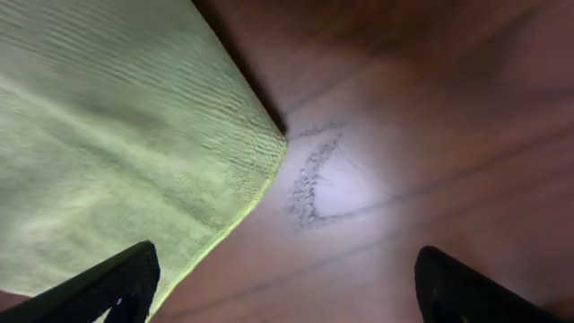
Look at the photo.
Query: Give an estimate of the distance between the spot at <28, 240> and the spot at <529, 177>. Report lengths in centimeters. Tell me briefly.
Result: Just about 26.7cm.
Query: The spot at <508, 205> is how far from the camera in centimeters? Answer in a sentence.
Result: It's roughly 13.4cm from the lens.
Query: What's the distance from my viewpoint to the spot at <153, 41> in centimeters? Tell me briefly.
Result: Somewhere near 11.2cm.
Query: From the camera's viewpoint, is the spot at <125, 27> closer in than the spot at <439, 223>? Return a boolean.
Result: true
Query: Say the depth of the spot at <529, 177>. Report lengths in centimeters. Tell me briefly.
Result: 12.7cm from the camera.
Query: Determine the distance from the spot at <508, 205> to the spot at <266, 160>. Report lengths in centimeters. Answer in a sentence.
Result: It comes to 11.5cm.
